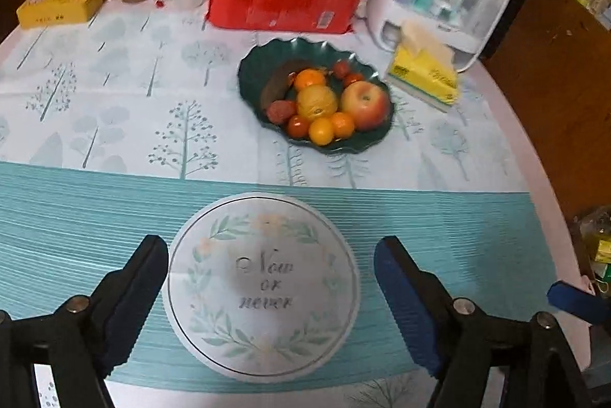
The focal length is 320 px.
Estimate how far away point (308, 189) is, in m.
0.380
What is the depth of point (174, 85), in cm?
45.0
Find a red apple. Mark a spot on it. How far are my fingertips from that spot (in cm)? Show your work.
Where the fingertips would meet: at (266, 240), depth: about 13.1 cm
Red apple: at (365, 102), depth: about 40.9 cm
Ahead = object depth - fingertip depth = 40.9 - 13.1 = 27.8 cm
Right of the fingertips: about 13.3 cm
Down from the fingertips: about -10.9 cm
Total distance = sqrt(ahead^2 + right^2 + down^2) = sqrt(27.8^2 + 13.3^2 + (-10.9)^2) = 32.7 cm
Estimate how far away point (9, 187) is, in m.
0.306
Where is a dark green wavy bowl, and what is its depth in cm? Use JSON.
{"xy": [259, 64], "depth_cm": 48.1}
